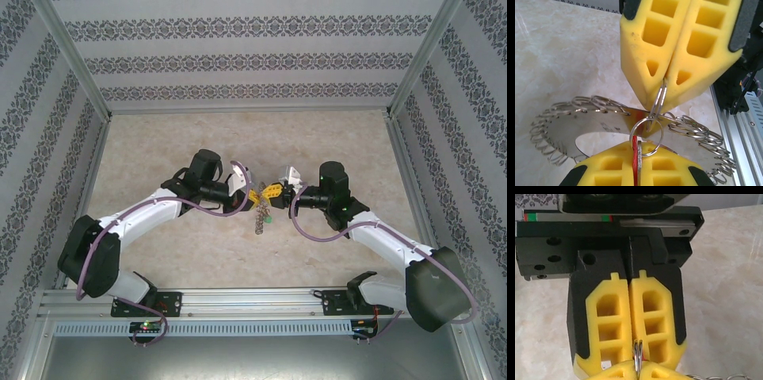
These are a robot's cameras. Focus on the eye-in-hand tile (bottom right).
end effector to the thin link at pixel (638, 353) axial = 0.018 m
